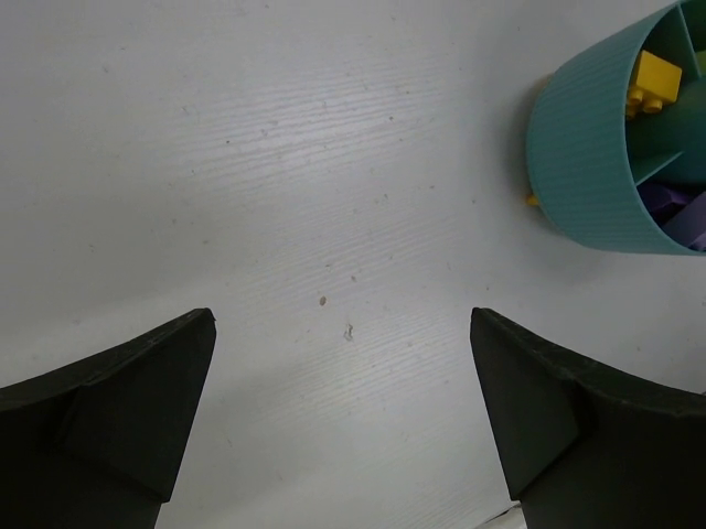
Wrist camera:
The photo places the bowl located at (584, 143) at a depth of 0.253 metres.
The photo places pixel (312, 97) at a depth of 0.265 metres.
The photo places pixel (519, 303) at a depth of 0.326 metres.
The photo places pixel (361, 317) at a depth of 0.284 metres.
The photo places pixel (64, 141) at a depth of 0.222 metres.
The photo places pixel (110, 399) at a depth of 0.090 metres.
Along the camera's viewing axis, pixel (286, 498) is 0.274 metres out.
